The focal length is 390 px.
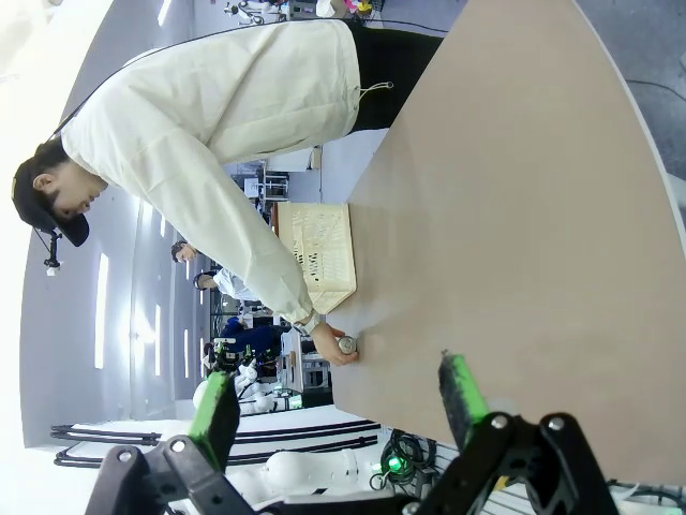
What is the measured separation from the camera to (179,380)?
532.3 centimetres

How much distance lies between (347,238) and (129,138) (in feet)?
2.03

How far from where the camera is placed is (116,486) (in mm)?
92

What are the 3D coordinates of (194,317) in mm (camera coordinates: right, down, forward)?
(-2490, 880, 6140)

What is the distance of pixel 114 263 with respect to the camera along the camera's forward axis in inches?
133.53

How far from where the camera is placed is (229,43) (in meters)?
0.68

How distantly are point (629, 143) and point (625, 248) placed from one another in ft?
0.30

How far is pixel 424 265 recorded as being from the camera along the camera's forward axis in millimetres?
647

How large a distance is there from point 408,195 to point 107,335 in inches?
135.54

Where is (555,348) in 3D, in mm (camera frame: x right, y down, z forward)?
(221, 86, 352)

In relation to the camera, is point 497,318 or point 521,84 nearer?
point 521,84

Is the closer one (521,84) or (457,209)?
(521,84)

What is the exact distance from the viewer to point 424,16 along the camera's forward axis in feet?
6.79

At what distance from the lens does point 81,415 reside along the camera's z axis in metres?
2.36

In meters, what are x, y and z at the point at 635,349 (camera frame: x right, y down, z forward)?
(0.248, 0.072, 0.256)

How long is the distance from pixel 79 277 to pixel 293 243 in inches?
99.97

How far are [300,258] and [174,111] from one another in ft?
1.60

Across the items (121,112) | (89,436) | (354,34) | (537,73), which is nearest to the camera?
(537,73)

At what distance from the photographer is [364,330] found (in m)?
0.96

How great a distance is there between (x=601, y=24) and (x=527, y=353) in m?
1.30

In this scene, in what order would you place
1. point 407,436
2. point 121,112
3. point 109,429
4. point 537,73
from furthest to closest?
1. point 109,429
2. point 407,436
3. point 121,112
4. point 537,73

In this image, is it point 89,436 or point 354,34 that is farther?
point 89,436

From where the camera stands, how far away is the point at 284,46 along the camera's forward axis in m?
0.71
